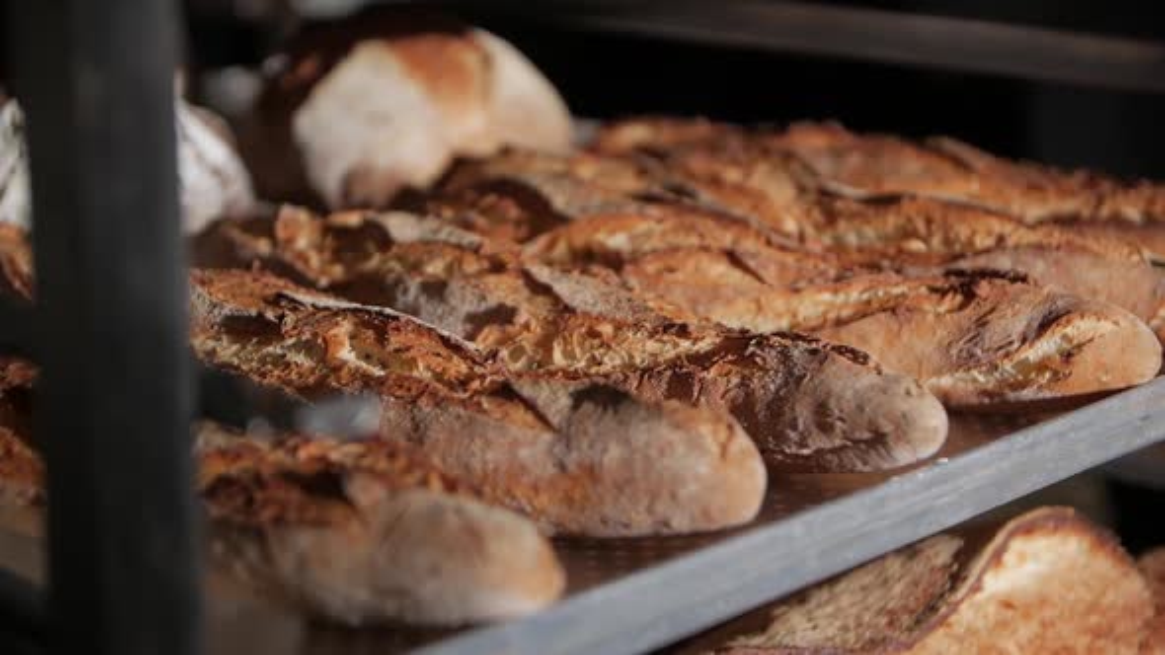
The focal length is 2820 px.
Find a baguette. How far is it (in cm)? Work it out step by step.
Pixel: (609, 334)
Edge pixels: (224, 227), (940, 440)
Apparent span = sqrt((940 - 224)^2 + (440 - 227)^2) = 747 px
Real span: about 36.0 cm
Distance = focal length * real span / apparent span = 2820 * 36.0 / 747 = 135.9 cm
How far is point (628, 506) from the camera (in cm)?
121.3
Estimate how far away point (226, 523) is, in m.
1.138
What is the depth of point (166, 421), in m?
1.024
